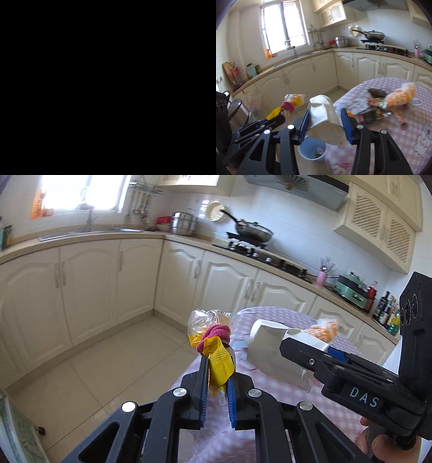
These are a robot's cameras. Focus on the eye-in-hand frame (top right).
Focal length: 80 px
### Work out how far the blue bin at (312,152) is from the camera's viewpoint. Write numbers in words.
six hundred seventy-five millimetres

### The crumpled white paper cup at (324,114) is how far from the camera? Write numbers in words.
one hundred three millimetres

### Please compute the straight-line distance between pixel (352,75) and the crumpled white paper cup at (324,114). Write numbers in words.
one thousand two hundred thirteen millimetres

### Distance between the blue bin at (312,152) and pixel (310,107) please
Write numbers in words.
eight hundred twenty-eight millimetres

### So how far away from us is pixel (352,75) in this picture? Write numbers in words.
one thousand two hundred eight millimetres

